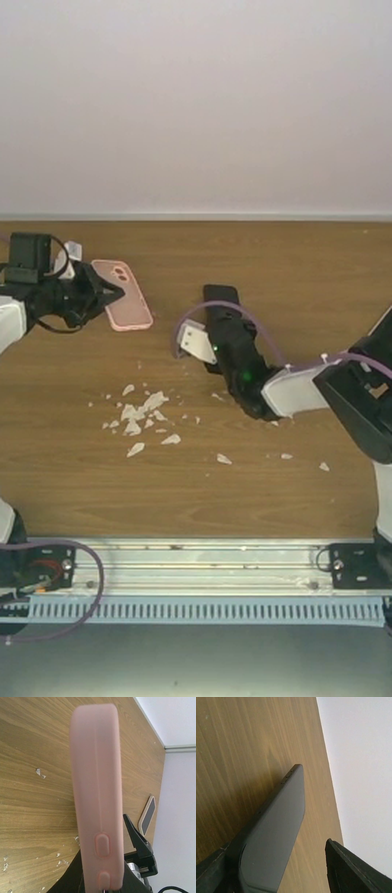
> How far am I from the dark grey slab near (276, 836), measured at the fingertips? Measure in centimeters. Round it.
3 centimetres
